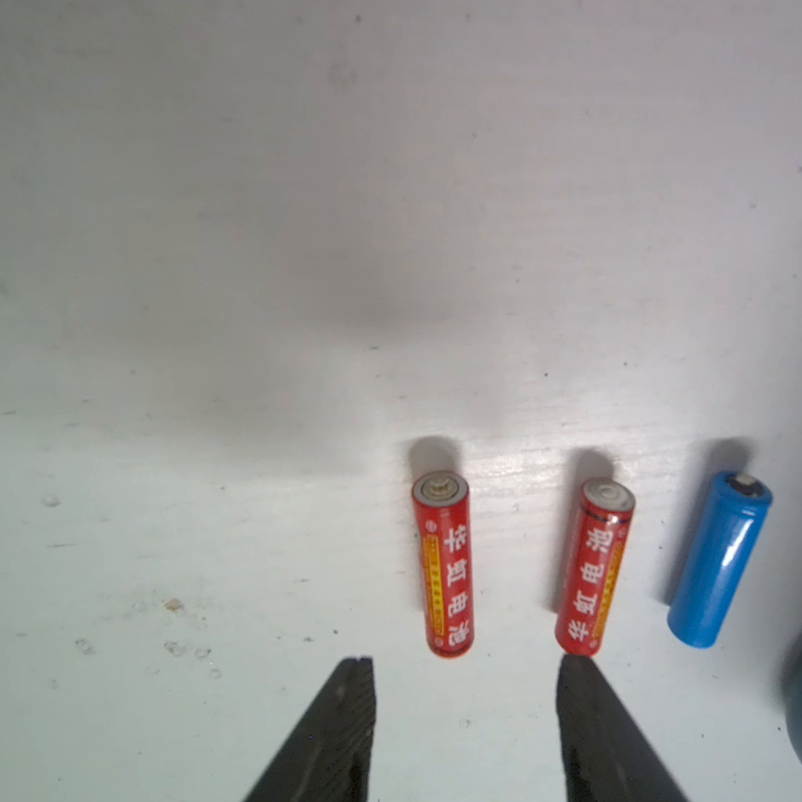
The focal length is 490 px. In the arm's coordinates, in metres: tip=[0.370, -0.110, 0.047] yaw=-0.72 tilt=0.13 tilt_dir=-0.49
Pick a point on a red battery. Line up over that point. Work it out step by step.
Red battery: at (441, 491)
Where the gripper would land: (460, 581)
Error right in the image: about -0.004 m
Error up in the image: about 0.022 m
Image right, in the arm's axes = (cos(yaw), sin(yaw)) = (cos(-0.72), sin(-0.72)) = (0.752, -0.659)
Image up, in the arm's axes = (-sin(yaw), cos(yaw)) = (0.659, 0.752)
Move = error right * image right + error up * image up = -0.004 * (0.752, -0.659) + 0.022 * (0.659, 0.752) = (0.011, 0.019) m
Goal = tip + move = (0.370, -0.110) + (0.011, 0.019) = (0.381, -0.091) m
Length of the move = sqrt(0.011^2 + 0.019^2) = 0.022 m
Already lined up (within 0.02 m)? 0.022 >= 0.02, so no
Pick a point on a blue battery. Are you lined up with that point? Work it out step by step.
Blue battery: at (738, 501)
Where the gripper would land: (460, 581)
Error right in the image: about 0.068 m
Error up in the image: about 0.015 m
Image right, in the arm's axes = (cos(yaw), sin(yaw)) = (cos(-0.72), sin(-0.72)) = (0.752, -0.659)
Image up, in the arm's axes = (-sin(yaw), cos(yaw)) = (0.659, 0.752)
Move = error right * image right + error up * image up = 0.068 * (0.752, -0.659) + 0.015 * (0.659, 0.752) = (0.061, -0.034) m
Goal = tip + move = (0.370, -0.110) + (0.061, -0.034) = (0.431, -0.144) m
Length of the move = sqrt(0.061^2 + (-0.034)^2) = 0.070 m
Lined up (within 0.02 m)? 0.070 >= 0.02, so no
